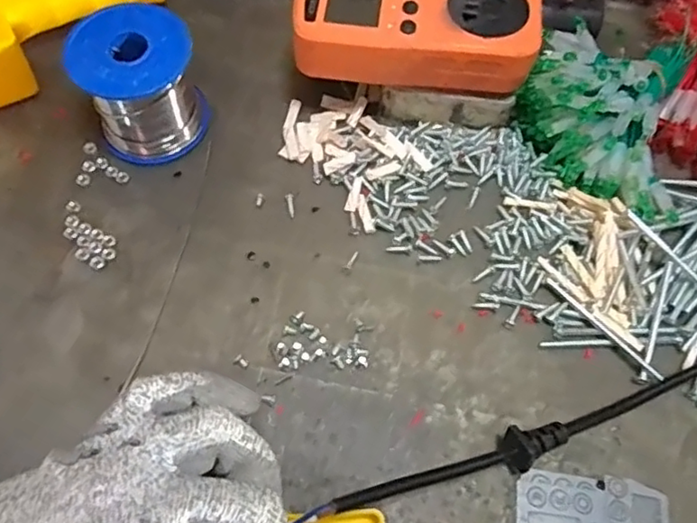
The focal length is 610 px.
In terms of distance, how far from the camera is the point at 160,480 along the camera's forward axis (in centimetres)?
18.6

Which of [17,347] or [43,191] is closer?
[17,347]

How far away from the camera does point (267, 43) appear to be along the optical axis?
383 millimetres

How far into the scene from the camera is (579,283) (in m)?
0.323

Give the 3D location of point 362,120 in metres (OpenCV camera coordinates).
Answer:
(0.008, -0.084, 0.358)

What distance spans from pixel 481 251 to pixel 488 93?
0.281ft

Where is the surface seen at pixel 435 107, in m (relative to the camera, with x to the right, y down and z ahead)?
(0.050, -0.089, 0.352)

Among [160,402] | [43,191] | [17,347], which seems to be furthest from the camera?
[43,191]

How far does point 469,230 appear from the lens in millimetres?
338

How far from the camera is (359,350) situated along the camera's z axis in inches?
11.99

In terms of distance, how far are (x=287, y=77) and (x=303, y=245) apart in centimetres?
11.3

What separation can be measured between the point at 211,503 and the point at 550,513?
17.0 centimetres

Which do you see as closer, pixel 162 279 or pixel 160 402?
pixel 160 402

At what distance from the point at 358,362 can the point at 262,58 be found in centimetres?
20.2

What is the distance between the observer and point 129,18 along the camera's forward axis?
0.315 meters

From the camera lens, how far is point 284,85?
36.8cm

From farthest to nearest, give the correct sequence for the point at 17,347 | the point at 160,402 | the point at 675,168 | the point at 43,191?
the point at 675,168 > the point at 43,191 > the point at 17,347 > the point at 160,402

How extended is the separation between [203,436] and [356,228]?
0.166 meters

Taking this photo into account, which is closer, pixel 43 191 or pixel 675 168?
pixel 43 191

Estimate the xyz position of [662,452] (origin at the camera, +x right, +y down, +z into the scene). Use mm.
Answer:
(150, 91, 299)

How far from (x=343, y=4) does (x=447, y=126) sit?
92mm

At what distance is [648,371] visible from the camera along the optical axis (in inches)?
11.99

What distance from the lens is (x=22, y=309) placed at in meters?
0.306
